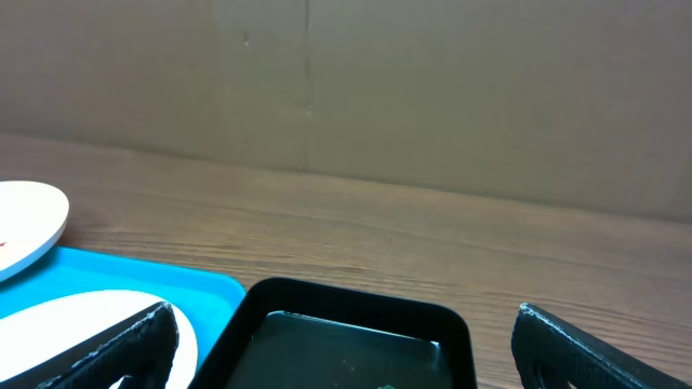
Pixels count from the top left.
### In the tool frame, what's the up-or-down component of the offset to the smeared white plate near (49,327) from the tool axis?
146 millimeters down.

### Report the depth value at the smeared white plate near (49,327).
283 millimeters.

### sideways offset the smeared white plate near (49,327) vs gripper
240 millimeters to the left.

